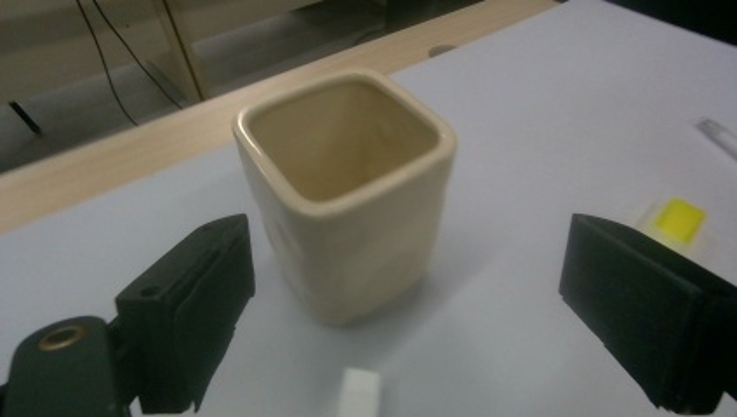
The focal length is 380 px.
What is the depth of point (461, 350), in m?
0.210
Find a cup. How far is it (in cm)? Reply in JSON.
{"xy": [346, 148], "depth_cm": 22.1}
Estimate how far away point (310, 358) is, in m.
0.207
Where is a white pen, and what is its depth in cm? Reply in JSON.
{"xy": [713, 129], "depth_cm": 33.0}
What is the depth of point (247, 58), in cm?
173.0
